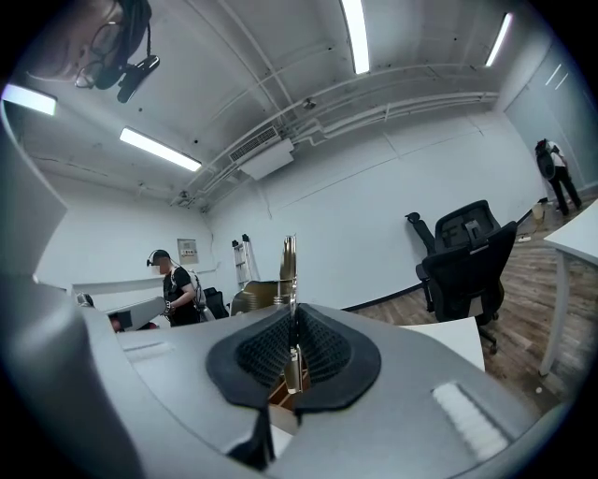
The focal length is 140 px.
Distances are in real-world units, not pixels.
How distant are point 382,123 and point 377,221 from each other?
1957mm

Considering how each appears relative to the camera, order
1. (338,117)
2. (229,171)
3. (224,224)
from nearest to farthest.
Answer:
(338,117) → (229,171) → (224,224)

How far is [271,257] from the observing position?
271.5cm

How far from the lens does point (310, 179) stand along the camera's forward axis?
2508mm

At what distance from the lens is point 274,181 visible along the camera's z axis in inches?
110.41

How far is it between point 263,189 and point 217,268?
2293mm

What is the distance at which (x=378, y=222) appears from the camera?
6.718 feet

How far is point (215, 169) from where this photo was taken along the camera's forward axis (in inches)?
92.01

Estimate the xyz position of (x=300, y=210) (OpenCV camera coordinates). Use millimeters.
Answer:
(38, -513, 2555)

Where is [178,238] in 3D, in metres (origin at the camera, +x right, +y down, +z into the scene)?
(-2.626, -0.018, 2.564)

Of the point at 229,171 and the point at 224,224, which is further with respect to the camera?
the point at 224,224

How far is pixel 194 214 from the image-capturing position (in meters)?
3.114

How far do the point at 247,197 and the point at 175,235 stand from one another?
1.821 meters

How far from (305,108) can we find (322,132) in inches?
20.87

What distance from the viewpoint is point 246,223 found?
9.878 ft

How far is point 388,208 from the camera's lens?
1995 millimetres

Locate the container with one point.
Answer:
[277, 389]

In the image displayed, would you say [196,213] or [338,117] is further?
[196,213]
